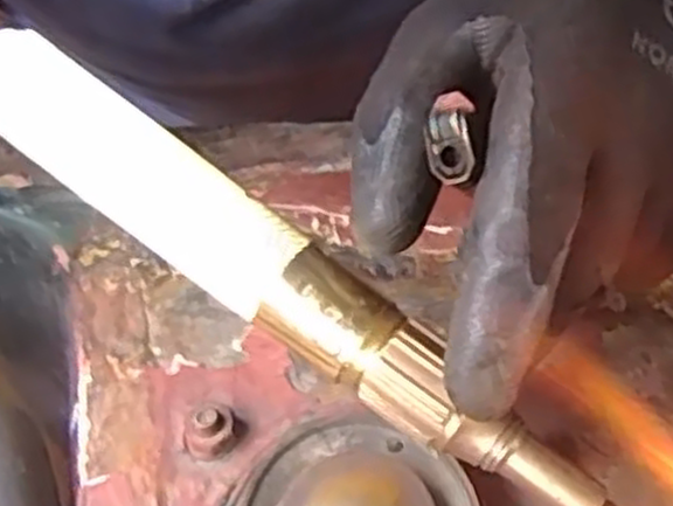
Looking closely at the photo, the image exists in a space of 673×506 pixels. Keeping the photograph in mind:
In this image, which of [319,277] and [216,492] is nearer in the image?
[319,277]

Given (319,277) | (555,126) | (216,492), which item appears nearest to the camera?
(555,126)

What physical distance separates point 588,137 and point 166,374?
0.15m

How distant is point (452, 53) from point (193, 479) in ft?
0.46

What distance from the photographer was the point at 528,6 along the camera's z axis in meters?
0.22

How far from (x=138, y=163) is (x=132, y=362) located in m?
0.07

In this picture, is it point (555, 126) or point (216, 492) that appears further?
point (216, 492)

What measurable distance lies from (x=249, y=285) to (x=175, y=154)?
0.04m

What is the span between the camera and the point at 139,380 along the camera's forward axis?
11.33 inches

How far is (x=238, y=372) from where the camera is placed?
11.24 inches

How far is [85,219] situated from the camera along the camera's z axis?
324 mm

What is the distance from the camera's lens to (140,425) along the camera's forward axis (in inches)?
11.00

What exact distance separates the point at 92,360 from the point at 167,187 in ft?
0.25

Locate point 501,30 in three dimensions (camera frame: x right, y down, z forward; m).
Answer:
(0.043, -0.057, 0.231)

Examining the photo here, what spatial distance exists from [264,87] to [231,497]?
162 millimetres

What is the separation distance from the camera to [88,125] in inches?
10.04

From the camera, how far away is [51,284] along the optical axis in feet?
1.10

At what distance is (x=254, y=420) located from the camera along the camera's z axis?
277 millimetres

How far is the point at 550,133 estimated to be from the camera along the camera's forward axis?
20.4 centimetres

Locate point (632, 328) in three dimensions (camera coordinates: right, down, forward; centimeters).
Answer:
(9.8, 2.5, 29.2)

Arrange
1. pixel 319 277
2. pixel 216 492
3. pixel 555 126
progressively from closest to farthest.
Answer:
pixel 555 126 → pixel 319 277 → pixel 216 492

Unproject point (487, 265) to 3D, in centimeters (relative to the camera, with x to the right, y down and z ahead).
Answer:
(3.5, 0.3, 20.6)
